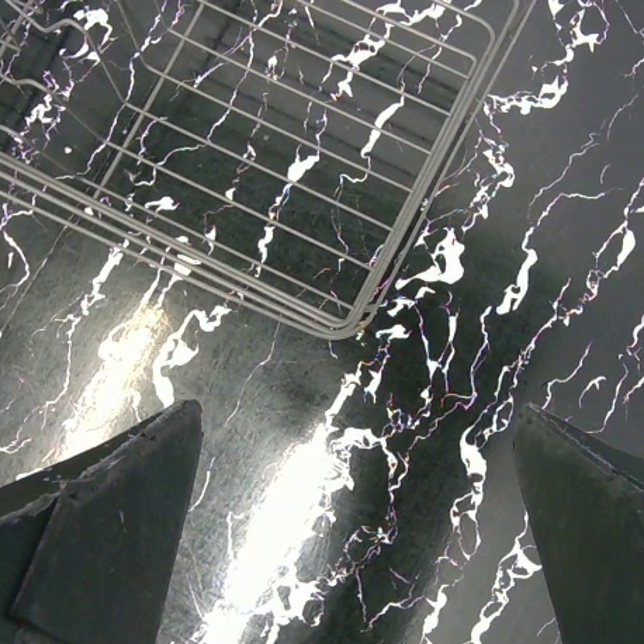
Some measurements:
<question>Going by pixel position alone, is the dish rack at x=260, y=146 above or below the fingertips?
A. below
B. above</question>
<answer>B</answer>
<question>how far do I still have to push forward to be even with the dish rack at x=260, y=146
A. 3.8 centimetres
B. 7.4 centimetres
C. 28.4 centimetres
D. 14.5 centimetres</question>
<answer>C</answer>
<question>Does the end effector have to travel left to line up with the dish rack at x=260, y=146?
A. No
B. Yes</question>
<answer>B</answer>
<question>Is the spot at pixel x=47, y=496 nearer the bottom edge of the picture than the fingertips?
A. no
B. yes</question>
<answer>B</answer>
